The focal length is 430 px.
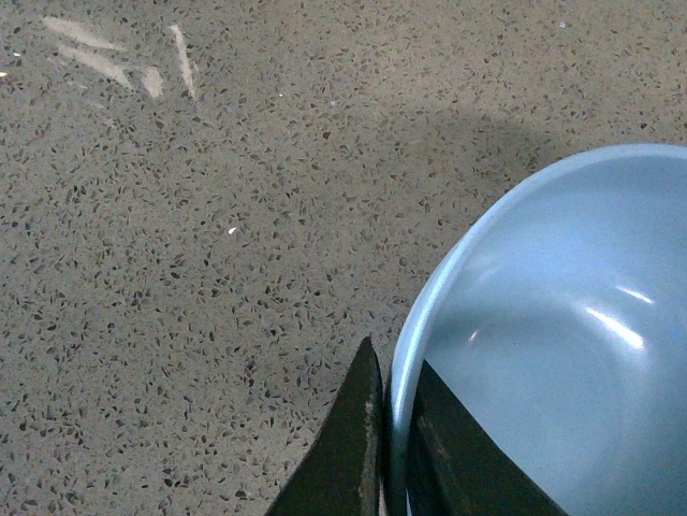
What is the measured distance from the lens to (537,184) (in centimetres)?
8.5

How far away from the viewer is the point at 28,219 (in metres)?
0.14

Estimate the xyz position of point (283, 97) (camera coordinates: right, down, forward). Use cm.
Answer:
(-2.3, -6.4, 16.3)

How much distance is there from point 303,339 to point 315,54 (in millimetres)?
111

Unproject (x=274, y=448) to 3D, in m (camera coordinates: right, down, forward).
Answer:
(-0.021, 0.057, 0.132)

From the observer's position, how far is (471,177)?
15.9 cm

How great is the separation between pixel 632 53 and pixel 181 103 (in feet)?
0.61

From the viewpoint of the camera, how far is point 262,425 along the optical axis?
0.13m

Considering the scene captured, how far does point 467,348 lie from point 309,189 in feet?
0.25

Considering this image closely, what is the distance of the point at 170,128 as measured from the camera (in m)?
0.16

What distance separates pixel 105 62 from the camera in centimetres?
16.1

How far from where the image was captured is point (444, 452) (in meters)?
0.07

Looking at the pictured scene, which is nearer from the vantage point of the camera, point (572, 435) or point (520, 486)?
point (520, 486)

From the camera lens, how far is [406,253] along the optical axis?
15.0 centimetres

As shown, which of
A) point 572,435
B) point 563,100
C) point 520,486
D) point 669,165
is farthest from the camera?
point 563,100

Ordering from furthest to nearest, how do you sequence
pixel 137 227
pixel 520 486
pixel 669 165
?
pixel 137 227 → pixel 669 165 → pixel 520 486

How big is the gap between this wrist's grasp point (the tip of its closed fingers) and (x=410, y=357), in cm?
2.2

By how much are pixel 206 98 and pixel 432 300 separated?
126 mm

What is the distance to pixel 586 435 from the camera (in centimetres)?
12.6

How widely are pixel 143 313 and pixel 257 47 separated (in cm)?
10.9

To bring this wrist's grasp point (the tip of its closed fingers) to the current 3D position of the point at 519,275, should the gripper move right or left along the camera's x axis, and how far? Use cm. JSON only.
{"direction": "right", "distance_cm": 4.1}

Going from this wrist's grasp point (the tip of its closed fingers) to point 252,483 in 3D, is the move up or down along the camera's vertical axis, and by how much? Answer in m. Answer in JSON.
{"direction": "down", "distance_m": 0.045}

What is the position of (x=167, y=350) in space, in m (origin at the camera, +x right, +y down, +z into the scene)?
(-0.056, 0.028, 0.137)

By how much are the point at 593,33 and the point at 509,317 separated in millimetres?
139

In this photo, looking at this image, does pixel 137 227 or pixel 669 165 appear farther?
pixel 137 227

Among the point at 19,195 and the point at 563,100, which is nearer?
the point at 19,195

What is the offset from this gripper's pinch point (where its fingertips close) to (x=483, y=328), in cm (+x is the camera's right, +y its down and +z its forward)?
(3.1, -0.3, 2.2)
